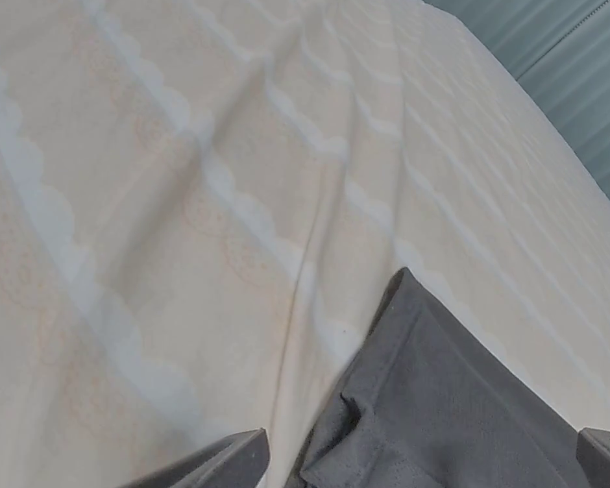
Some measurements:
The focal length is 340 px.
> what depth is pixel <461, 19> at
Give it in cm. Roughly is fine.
About 125 cm.
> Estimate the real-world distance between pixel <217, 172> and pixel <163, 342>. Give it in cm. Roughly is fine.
It comes to 8 cm.
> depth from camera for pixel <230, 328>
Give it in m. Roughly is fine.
0.13 m or so.
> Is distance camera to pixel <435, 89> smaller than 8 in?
no
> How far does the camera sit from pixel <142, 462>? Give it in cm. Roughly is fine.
Close to 9 cm.
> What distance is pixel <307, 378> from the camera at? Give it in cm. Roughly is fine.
That's 13 cm.
